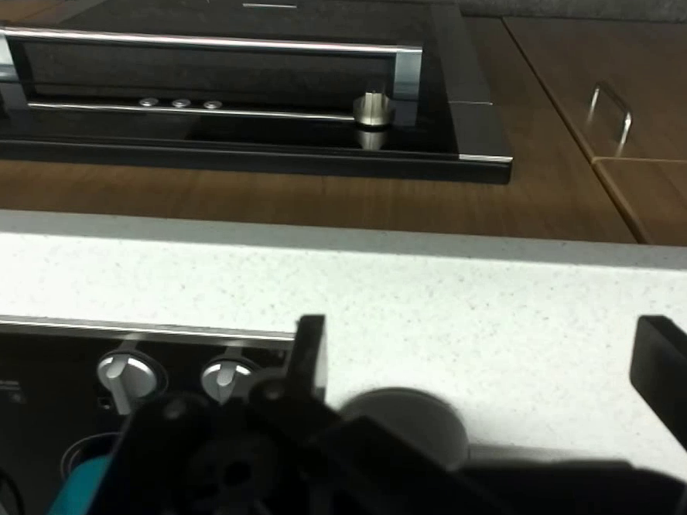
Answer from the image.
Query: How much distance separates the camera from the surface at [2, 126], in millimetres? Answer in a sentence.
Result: Measured from the camera, the surface at [2, 126] is 511 mm away.
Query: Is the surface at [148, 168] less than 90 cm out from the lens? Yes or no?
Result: Yes
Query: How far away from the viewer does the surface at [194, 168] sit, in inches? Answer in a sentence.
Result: The estimated depth of the surface at [194, 168] from the camera is 19.3 in.
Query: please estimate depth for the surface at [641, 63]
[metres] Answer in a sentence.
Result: From the viewpoint of this photo, the surface at [641, 63] is 0.767 m away.
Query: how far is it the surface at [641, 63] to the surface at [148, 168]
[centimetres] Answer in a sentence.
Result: The real-world distance between the surface at [641, 63] and the surface at [148, 168] is approximately 66.7 cm.
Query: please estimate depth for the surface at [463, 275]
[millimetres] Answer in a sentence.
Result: From the viewpoint of this photo, the surface at [463, 275] is 350 mm away.
